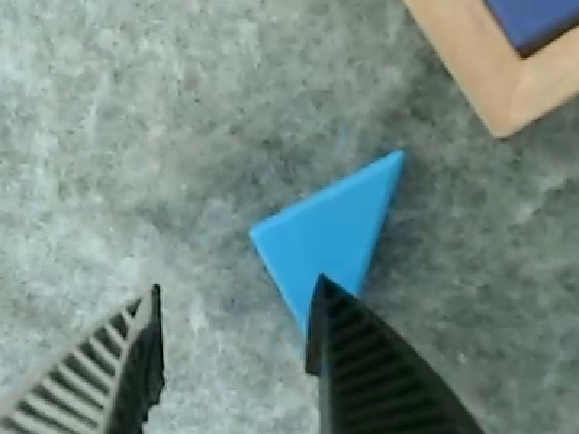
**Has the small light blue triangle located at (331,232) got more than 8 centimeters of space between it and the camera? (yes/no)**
Yes.

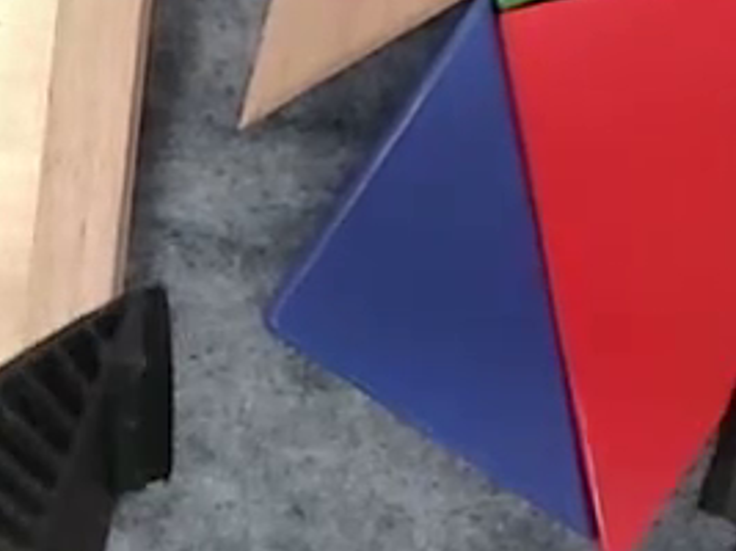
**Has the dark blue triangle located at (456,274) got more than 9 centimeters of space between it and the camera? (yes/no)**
Yes.

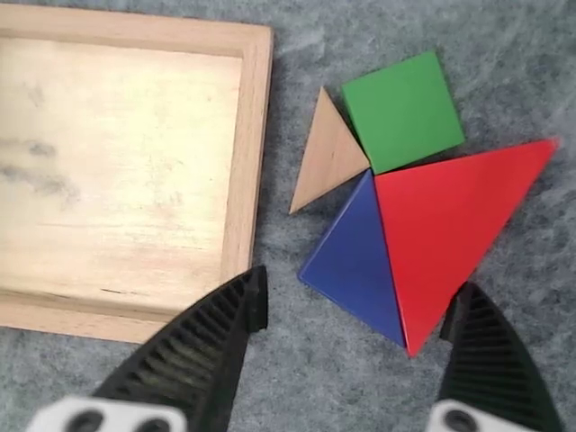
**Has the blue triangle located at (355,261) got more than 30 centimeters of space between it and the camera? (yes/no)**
No.

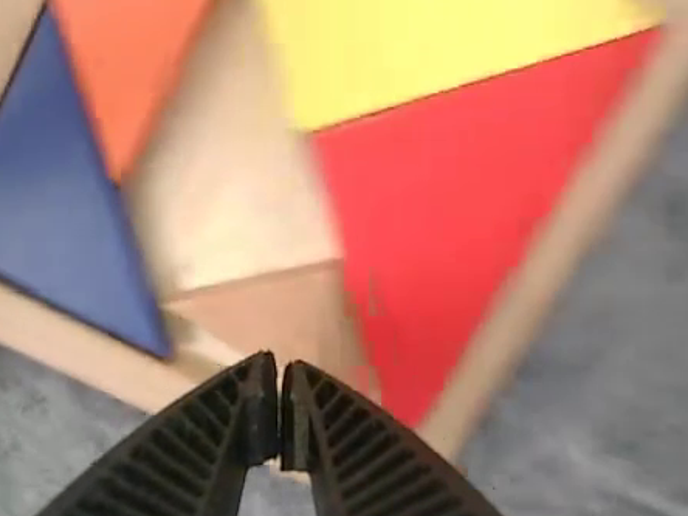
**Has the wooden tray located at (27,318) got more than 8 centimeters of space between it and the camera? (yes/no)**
Yes.

